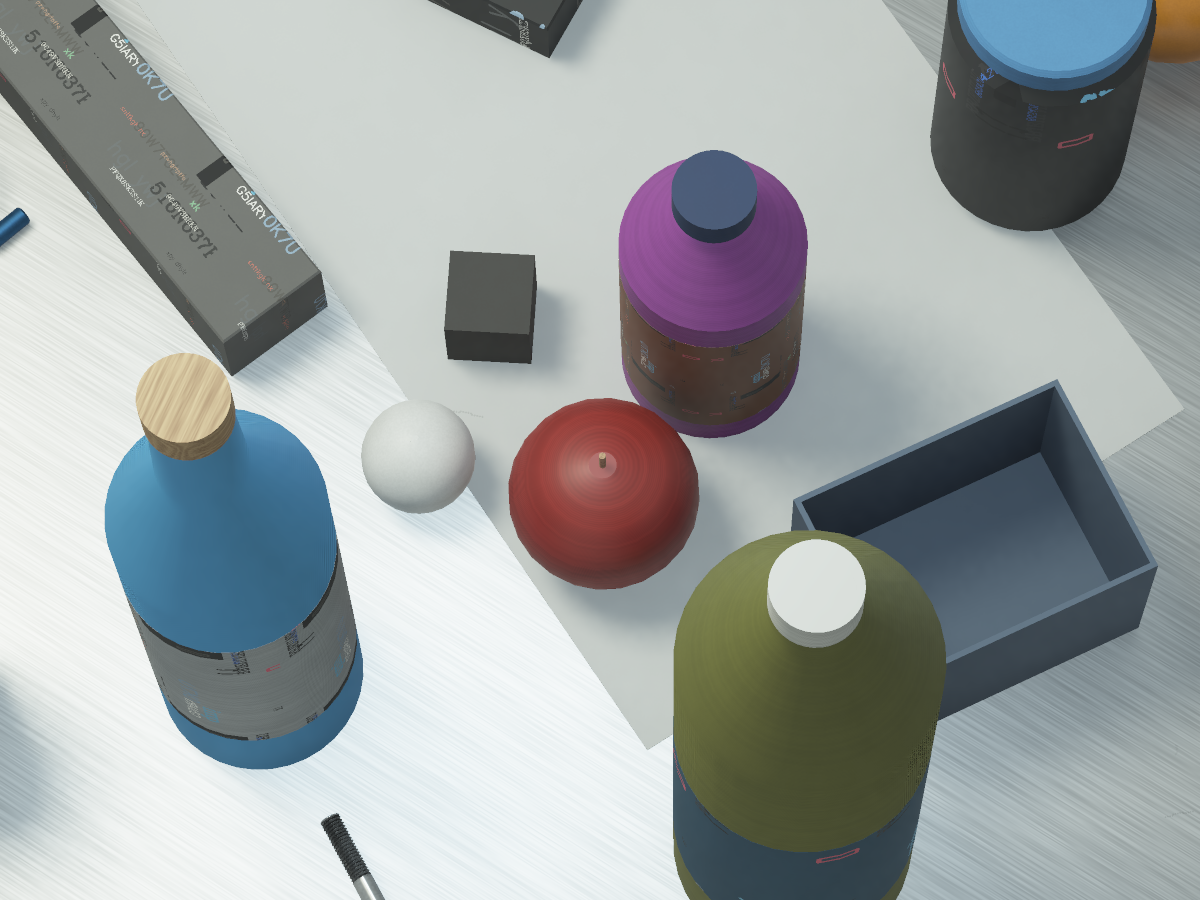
Give me the range from the camera to the bin at [1001, 540]. Report lengths in meters. Answer in a sentence.

I'd estimate 1.77 m.

Looking at this photo, what's the depth of the bolt at [351, 858]? Report lengths in meters. Answer in a sentence.

That's 1.73 m.

In this picture, how far from the camera is point [844, 518]? Report lengths in meters. Answer in a sentence.

It's roughly 1.74 m from the lens.

distance camera the ball at [418, 456]
Report lengths in meters. Tell me briefly.

Looks like 1.75 m.

Which one is less deep in the scene, point [977, 160] or point [782, 575]? Answer in a sentence.

I'd say point [782, 575].

Estimate depth: the bottle at [803, 721]. Report lengths in meters. Answer in a sentence.

It's roughly 1.48 m from the lens.

Please determine how far apart the bottle at [803, 721] and point [988, 18] are. Report lengths in meters. Answer in a sentence.

They're about 0.32 m apart.

